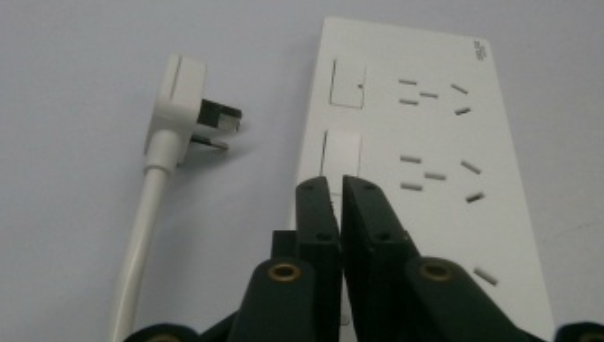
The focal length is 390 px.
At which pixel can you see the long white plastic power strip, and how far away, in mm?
(430, 162), 151 mm

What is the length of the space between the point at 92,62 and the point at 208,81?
62 mm

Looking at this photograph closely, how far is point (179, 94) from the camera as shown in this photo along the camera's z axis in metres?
0.148

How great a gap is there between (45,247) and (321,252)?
0.400ft

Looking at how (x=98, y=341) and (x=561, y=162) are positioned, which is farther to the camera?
(x=561, y=162)

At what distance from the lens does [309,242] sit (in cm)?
7.6

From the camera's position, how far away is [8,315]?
0.129m

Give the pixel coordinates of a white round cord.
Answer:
(136, 242)

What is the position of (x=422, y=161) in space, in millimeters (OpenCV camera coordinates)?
(46, -4, 151)

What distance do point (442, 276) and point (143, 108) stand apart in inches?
6.43

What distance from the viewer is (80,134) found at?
17.6 centimetres

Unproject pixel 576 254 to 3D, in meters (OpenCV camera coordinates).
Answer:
(0.113, 0.035, 0.161)

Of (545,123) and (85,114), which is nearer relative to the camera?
(85,114)

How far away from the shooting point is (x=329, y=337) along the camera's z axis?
7.8 cm

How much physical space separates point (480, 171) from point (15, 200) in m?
0.184

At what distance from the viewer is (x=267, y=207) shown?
162 millimetres

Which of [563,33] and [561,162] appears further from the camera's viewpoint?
[563,33]

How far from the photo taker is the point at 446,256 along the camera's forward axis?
0.421 feet

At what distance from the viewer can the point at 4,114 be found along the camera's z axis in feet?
0.586
